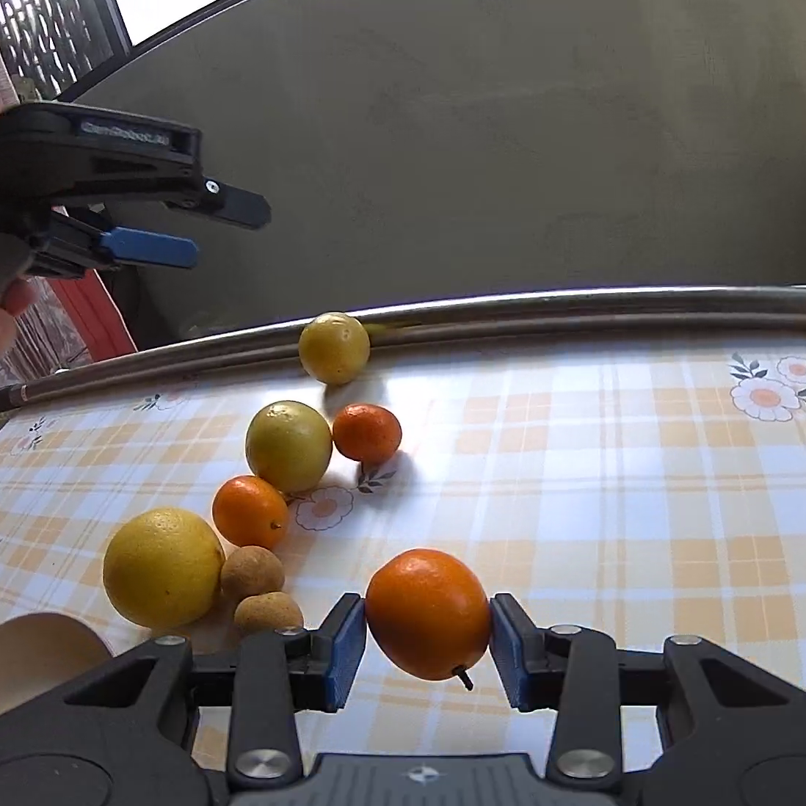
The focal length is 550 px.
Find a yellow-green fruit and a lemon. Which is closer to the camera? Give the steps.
Yellow-green fruit: at (290, 442), depth ≈ 26.2 cm
Lemon: at (335, 343), depth ≈ 33.5 cm
Compare the depths: 26.2 < 33.5
Answer: yellow-green fruit
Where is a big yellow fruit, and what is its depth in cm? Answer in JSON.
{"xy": [164, 561], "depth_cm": 21.0}
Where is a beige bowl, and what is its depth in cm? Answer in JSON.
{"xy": [25, 658], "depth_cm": 22.7}
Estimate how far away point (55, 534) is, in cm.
32.5
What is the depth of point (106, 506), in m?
0.33
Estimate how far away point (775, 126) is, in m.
0.85
